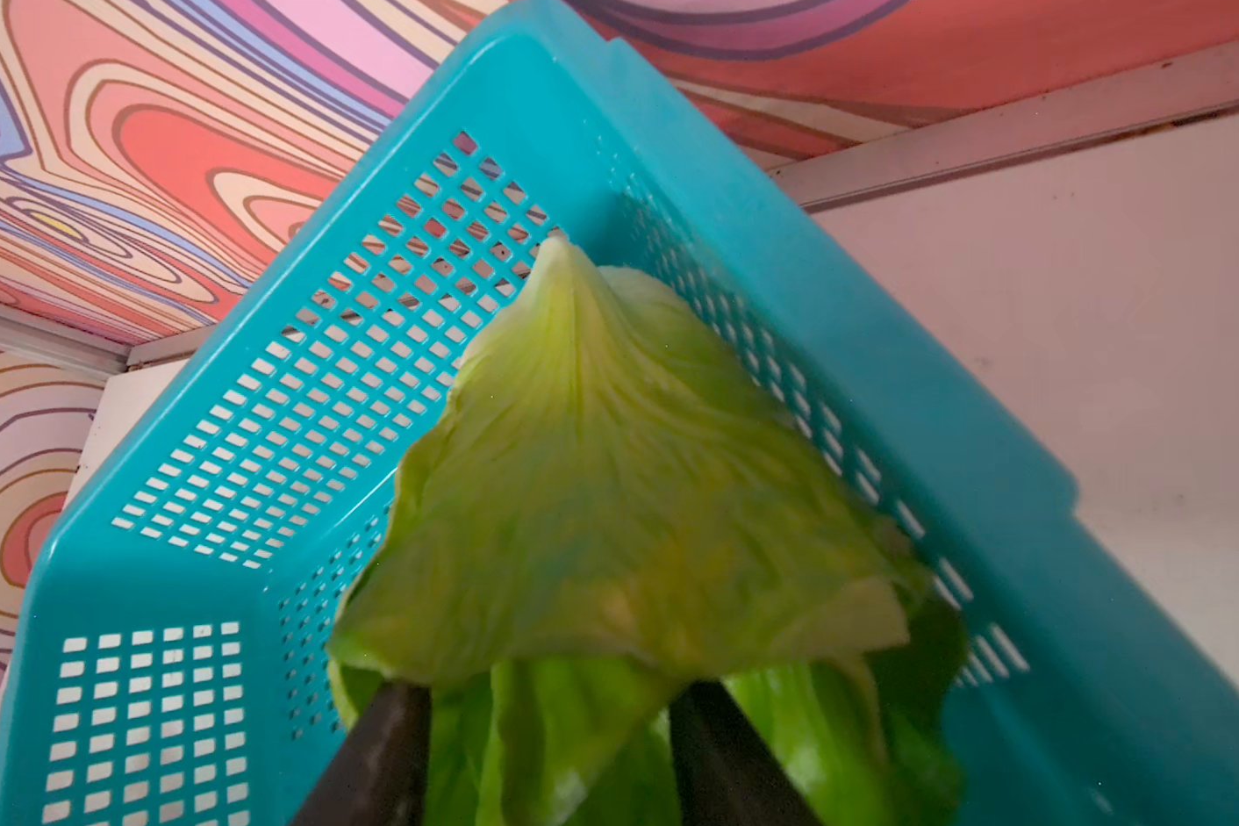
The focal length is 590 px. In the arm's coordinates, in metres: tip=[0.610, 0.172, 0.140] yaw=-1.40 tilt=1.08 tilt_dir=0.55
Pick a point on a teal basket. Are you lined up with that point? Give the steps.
Teal basket: at (167, 744)
Going straight down, the gripper lands at: (549, 679)
Offset right in the picture ≈ -0.267 m
Offset up in the picture ≈ -0.025 m
Picture right, in the arm's axes = (cos(yaw), sin(yaw)) = (cos(-1.40), sin(-1.40)) = (0.170, -0.985)
Picture up, in the arm's axes = (-sin(yaw), cos(yaw)) = (0.985, 0.170)
Move = offset right × picture right + offset up × picture up = -0.267 × (0.170, -0.985) + (-0.025) × (0.985, 0.170) = (-0.070, 0.259) m
New position = tip + move = (0.610, 0.172) + (-0.070, 0.259) = (0.540, 0.431) m
Distance to move = √((-0.070)² + 0.259²) = 0.268 m
Lined up (within 0.02 m)? 0.268 ≥ 0.02, so no
